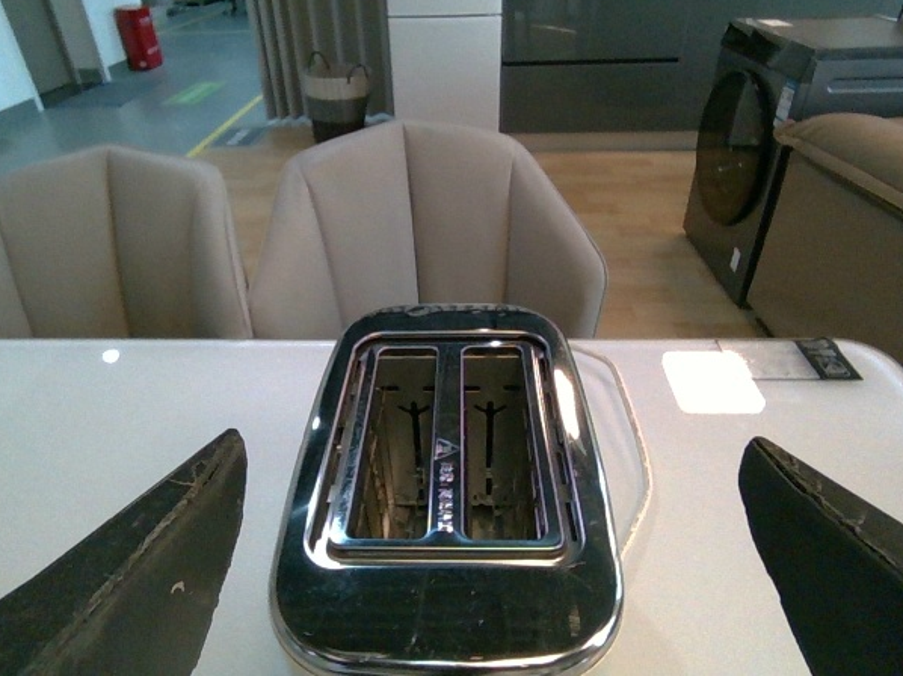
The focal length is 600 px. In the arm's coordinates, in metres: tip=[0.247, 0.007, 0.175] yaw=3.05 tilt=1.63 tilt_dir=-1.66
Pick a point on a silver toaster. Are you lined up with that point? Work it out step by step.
Silver toaster: at (443, 480)
Where the gripper would land if lowered vertically: below the picture
Error right in the picture ≈ -0.012 m
Error up in the picture ≈ 0.141 m
Picture right, in the arm's axes = (cos(yaw), sin(yaw)) = (cos(3.05), sin(3.05)) = (-0.996, 0.091)
Picture up, in the arm's axes = (-sin(yaw), cos(yaw)) = (-0.091, -0.996)
Move = error right · picture right + error up · picture up = -0.012 · (-0.996, 0.091) + 0.141 · (-0.091, -0.996) = (-0.001, -0.142) m
New position = tip + move = (0.247, 0.007) + (-0.001, -0.142) = (0.246, -0.135) m
Length of the move = √((-0.001)² + (-0.142)²) = 0.142 m
Lined up (within 0.02 m)? 0.142 ≥ 0.02, so no
